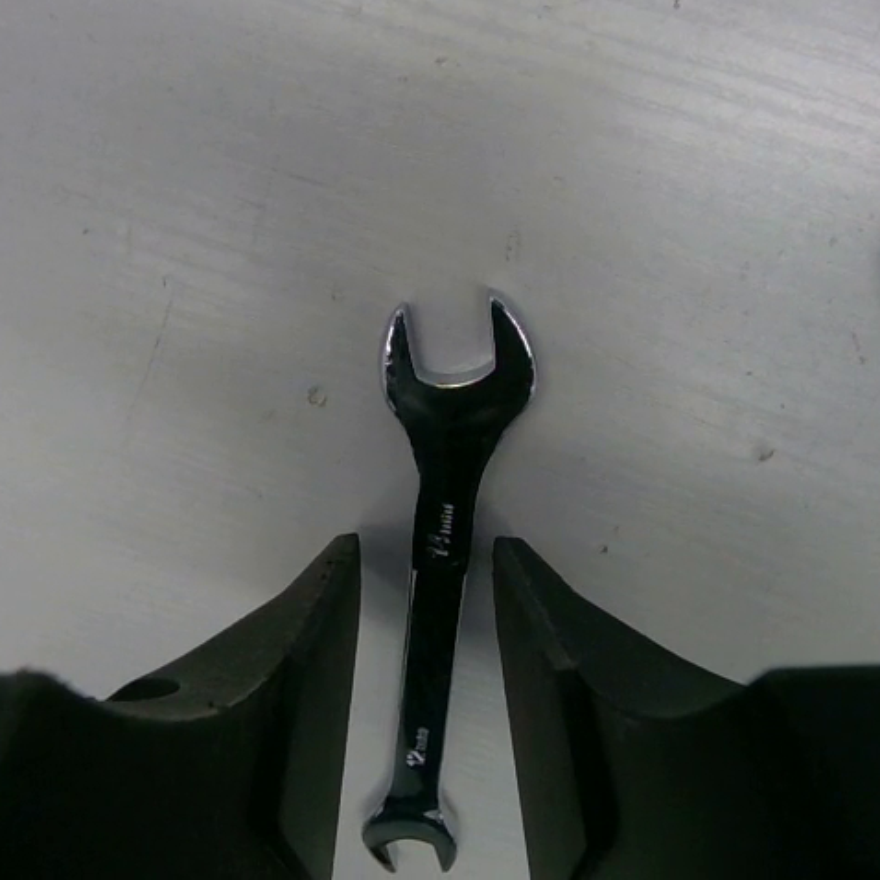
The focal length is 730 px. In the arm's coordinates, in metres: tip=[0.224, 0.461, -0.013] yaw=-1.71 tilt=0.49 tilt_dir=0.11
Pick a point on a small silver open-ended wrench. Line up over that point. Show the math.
Small silver open-ended wrench: pixel (442, 477)
Going straight down, the gripper lands at: (428, 557)
Gap right in the picture ≈ 0.003 m
Gap up in the picture ≈ 0.019 m
Picture right, in the arm's axes = (cos(yaw), sin(yaw)) = (cos(-1.71), sin(-1.71)) = (-0.139, -0.990)
Picture up, in the arm's axes = (-sin(yaw), cos(yaw)) = (0.990, -0.139)
Move = gap right * picture right + gap up * picture up = 0.003 * (-0.139, -0.990) + 0.019 * (0.990, -0.139) = (0.018, -0.006) m
New position = tip + move = (0.224, 0.461) + (0.018, -0.006) = (0.242, 0.455) m
Length of the move = sqrt(0.018^2 + (-0.006)^2) = 0.019 m
Already lined up (within 0.02 m)? 0.019 < 0.02, so yes
